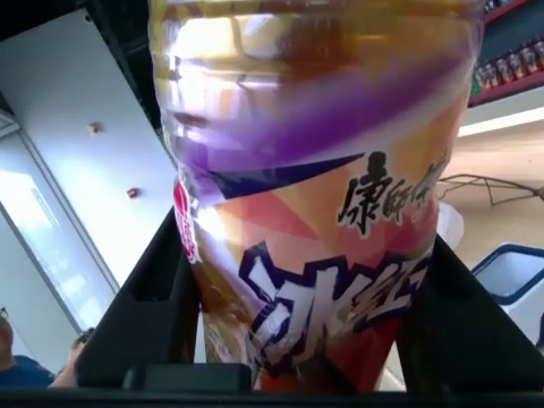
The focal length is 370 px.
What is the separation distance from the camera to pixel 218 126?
0.203 feet

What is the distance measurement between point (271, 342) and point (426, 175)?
47 mm

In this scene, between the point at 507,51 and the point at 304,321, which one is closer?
the point at 304,321

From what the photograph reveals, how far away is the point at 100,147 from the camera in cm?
361.3

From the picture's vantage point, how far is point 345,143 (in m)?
0.060

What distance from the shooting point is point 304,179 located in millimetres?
63

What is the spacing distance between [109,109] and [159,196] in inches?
39.06

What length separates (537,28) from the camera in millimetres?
1962

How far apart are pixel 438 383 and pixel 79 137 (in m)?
4.052

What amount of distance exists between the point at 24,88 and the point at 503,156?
4.019 m

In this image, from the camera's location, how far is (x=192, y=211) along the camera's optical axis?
0.247 feet

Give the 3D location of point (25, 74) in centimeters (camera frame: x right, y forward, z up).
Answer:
(-235.2, 343.3, 123.8)

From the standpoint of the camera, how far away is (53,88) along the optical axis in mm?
3498

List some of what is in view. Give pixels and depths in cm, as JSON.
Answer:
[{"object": "bottle", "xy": [315, 180], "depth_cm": 6.3}]

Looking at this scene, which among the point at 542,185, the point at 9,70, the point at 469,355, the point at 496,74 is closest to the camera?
the point at 469,355

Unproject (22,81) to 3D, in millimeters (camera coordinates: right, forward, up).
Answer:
(-2381, 3428, 1171)

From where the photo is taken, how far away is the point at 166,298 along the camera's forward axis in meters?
0.083

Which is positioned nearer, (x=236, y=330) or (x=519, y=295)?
(x=236, y=330)
